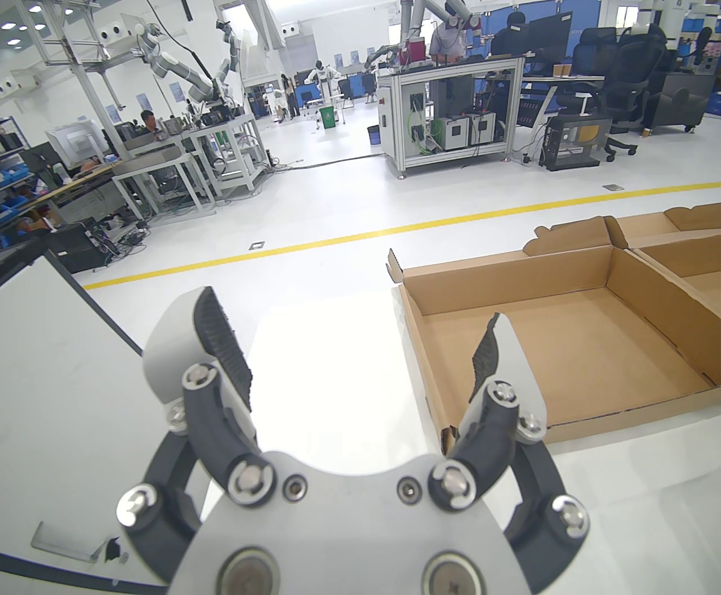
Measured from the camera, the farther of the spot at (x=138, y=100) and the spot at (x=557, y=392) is the spot at (x=138, y=100).
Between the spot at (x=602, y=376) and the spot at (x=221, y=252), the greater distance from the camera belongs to the spot at (x=221, y=252).
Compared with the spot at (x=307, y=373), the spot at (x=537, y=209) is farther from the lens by 157 cm.
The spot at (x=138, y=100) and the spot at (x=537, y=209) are 583 cm apart.
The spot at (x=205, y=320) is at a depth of 9 cm.
